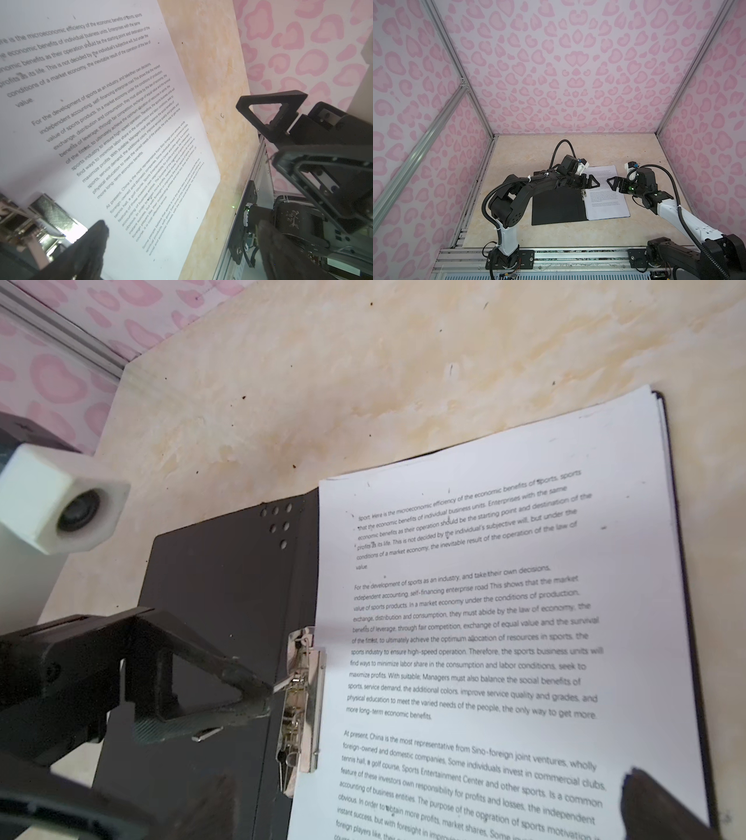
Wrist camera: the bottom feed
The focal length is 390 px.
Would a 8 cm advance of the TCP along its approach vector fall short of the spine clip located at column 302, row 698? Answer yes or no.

Yes

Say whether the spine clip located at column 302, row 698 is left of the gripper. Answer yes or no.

Yes

